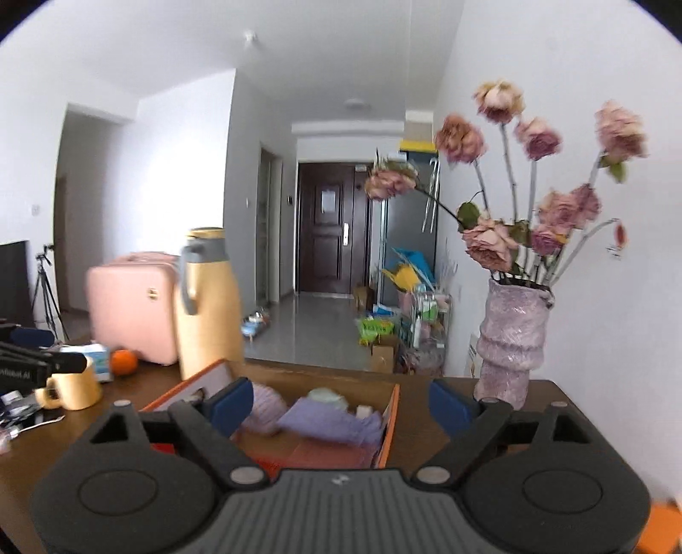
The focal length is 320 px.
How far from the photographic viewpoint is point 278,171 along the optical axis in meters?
3.88

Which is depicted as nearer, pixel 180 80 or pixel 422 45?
pixel 422 45

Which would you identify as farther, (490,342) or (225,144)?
(225,144)

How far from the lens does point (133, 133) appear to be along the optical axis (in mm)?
2551

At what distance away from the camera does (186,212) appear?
8.698ft

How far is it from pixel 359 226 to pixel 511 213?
368.4 cm

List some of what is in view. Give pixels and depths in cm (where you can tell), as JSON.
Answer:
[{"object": "yellow mug", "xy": [74, 388]}, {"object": "lavender cloth", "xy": [336, 421], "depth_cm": 39.7}, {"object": "purple roll", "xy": [267, 404], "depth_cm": 43.7}]

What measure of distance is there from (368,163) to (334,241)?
1277 millimetres

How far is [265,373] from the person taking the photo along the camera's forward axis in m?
0.54

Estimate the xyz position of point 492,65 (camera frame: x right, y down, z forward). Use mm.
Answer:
(654, -1058, 966)

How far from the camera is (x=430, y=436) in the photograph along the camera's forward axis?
1.501ft

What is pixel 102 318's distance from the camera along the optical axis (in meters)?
0.61

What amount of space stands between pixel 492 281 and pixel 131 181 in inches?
141.24

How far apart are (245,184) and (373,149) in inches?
86.21

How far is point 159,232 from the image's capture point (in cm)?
274.1

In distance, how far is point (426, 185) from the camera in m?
2.76

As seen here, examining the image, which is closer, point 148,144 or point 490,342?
point 490,342

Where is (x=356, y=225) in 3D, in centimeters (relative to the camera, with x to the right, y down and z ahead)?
(20.3, -121.6, 456.5)
